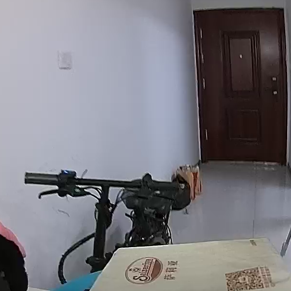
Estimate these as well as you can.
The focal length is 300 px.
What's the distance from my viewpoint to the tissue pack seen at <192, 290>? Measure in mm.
About 88 mm from the camera.
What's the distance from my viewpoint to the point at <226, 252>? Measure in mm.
About 110 mm from the camera.
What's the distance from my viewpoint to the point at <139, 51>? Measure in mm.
About 2133 mm from the camera.
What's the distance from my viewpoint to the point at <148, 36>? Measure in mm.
About 2287 mm from the camera.
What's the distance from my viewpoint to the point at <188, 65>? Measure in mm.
About 3565 mm from the camera.
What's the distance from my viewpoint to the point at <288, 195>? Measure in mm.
About 2787 mm from the camera.
